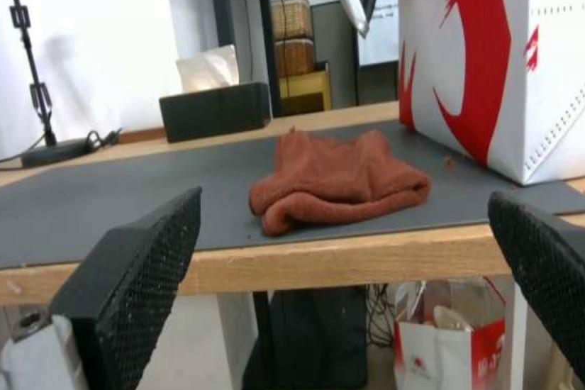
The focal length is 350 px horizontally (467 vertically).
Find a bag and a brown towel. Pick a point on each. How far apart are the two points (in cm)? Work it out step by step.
Bag: at (444, 367), depth ≈ 84.0 cm
Brown towel: at (328, 181), depth ≈ 25.7 cm
Difference in the image plane ≈ 46.1 cm
Depth difference = 84.0 − 25.7 = 58.3 cm
Straight-line distance = √(difference in the image plane² + depth difference²) = √(46.1² + 58.3²) = 74.3 cm
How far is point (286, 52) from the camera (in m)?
2.246
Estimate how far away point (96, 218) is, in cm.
34.3
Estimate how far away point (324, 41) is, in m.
2.644
